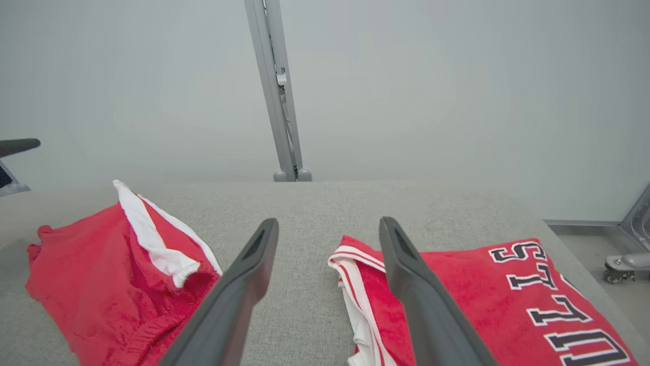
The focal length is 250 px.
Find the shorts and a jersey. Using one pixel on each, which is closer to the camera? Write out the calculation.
Shorts: at (101, 269), depth ≈ 23.0 cm
Jersey: at (482, 294), depth ≈ 19.8 cm
Compare the depths: 19.8 < 23.0
Closer to the camera: jersey
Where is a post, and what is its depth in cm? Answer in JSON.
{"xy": [277, 101], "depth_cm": 60.2}
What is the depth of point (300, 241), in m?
0.30
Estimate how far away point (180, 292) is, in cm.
21.5
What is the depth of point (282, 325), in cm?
21.4
